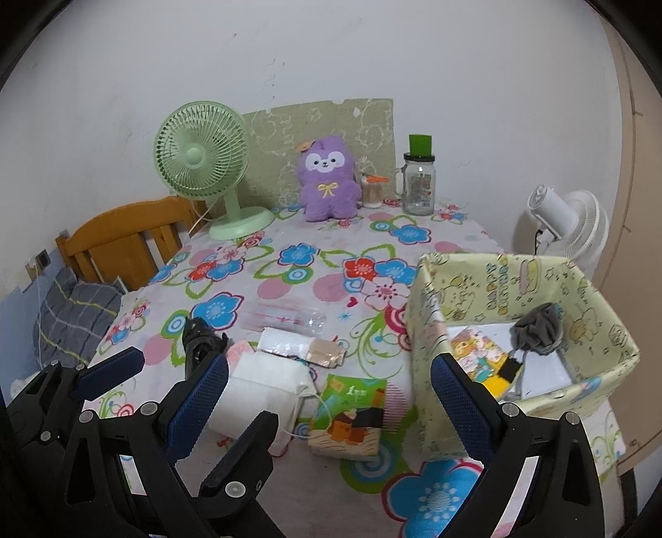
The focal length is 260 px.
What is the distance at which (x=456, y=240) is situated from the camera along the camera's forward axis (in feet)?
1.44

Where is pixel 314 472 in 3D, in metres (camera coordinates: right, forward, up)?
(-0.012, 0.162, -0.149)

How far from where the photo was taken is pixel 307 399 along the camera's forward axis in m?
0.22

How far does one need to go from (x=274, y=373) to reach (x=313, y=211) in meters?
0.42

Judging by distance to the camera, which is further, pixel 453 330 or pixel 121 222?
pixel 121 222

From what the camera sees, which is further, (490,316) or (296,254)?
(296,254)

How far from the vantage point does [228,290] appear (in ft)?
1.25

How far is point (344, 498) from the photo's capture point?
14.1cm

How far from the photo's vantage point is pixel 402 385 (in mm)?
221

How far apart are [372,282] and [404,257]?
0.09 meters

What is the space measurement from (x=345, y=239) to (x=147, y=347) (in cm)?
38.8

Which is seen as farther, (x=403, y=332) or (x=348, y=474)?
(x=403, y=332)

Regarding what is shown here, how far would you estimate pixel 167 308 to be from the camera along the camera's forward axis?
1.163ft

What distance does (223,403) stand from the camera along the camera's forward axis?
197 millimetres

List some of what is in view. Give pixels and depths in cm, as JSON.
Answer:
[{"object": "purple plush toy", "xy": [326, 182], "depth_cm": 53.2}, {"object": "green-and-tan tissue pack", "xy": [352, 418], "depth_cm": 18.0}, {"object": "yellow-green patterned box", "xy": [426, 331], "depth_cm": 16.9}, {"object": "grey cloth", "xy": [538, 326], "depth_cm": 18.4}]

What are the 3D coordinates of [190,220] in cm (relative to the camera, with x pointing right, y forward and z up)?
(-41.8, 67.1, 19.0)

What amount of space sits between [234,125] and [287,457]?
1.673 feet

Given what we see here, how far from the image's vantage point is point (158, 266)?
81.0cm
